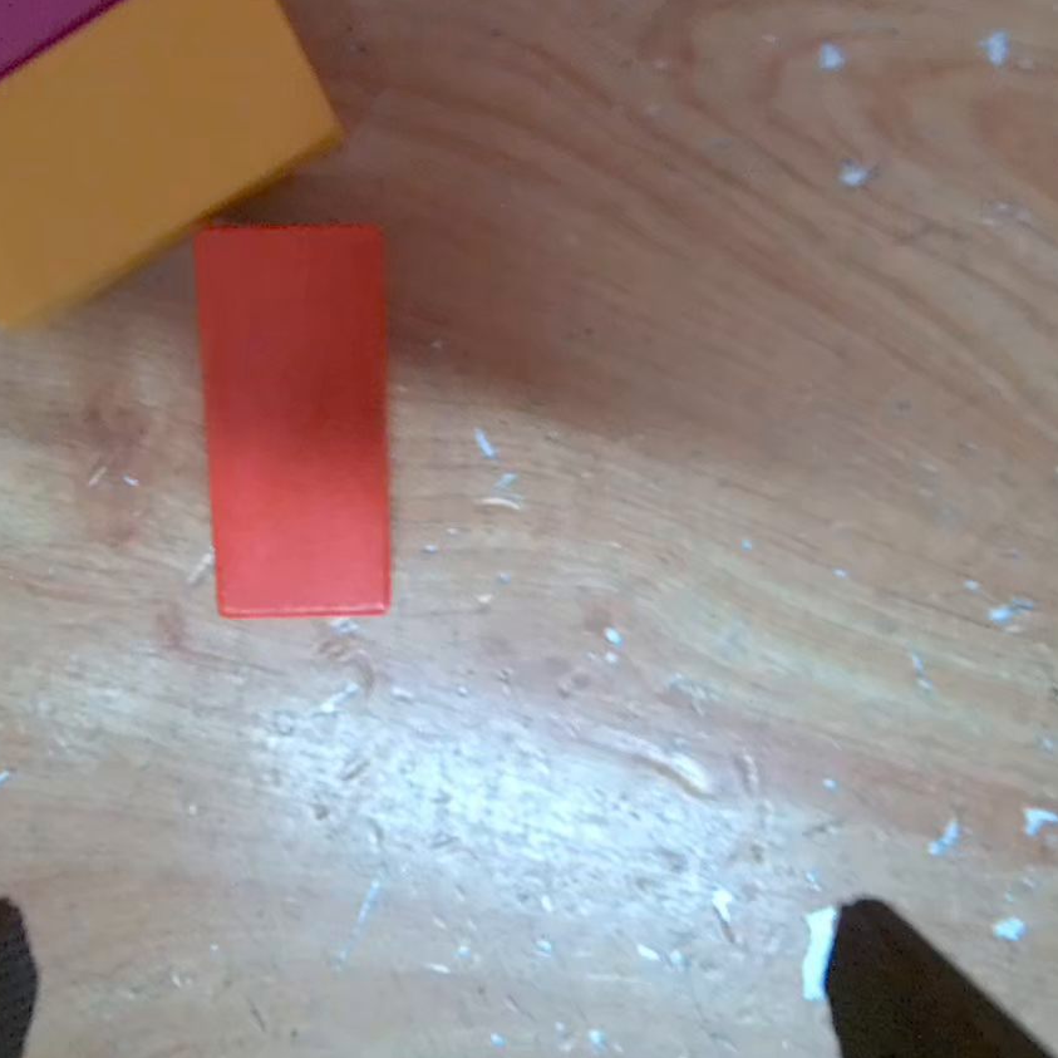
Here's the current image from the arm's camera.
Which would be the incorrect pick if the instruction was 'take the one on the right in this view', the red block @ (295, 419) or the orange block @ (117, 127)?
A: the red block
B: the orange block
B

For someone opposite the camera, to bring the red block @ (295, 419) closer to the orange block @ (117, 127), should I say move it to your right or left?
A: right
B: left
A

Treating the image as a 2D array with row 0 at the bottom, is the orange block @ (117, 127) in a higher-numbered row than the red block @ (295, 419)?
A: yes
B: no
A

